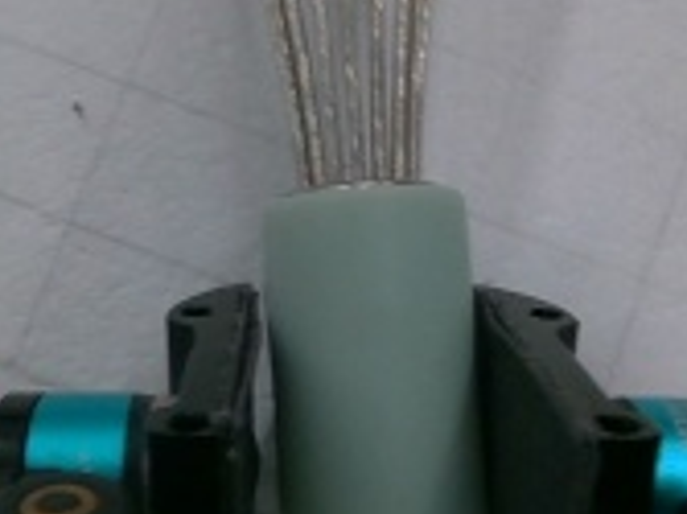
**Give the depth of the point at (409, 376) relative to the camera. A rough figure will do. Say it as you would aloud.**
eight centimetres

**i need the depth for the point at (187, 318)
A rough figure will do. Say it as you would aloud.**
nine centimetres

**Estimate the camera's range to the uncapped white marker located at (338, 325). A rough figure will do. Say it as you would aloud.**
not in frame

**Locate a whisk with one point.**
(364, 446)

